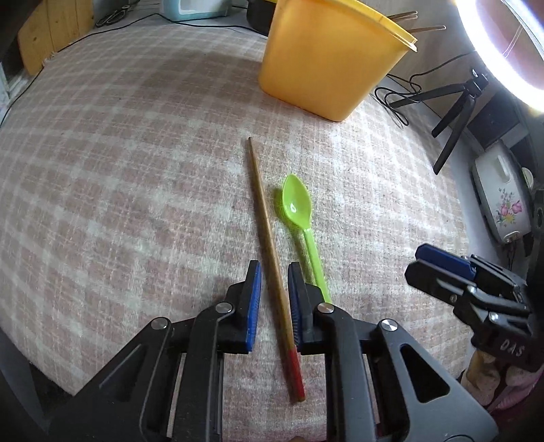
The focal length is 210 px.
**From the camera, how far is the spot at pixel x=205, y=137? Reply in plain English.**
0.168 m, roughly.

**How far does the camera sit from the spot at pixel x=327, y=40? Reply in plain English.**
The depth is 0.128 m.

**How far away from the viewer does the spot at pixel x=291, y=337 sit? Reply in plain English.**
The depth is 0.127 m.

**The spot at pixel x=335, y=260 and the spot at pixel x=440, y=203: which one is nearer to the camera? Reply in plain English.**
Pretty sure it's the spot at pixel x=335, y=260.

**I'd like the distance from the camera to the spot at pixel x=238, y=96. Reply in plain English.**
Estimated at 0.197 m.

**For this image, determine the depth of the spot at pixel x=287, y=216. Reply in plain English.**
0.157 m from the camera.

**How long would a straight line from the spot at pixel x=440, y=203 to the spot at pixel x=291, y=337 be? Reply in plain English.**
The distance is about 0.293 m.

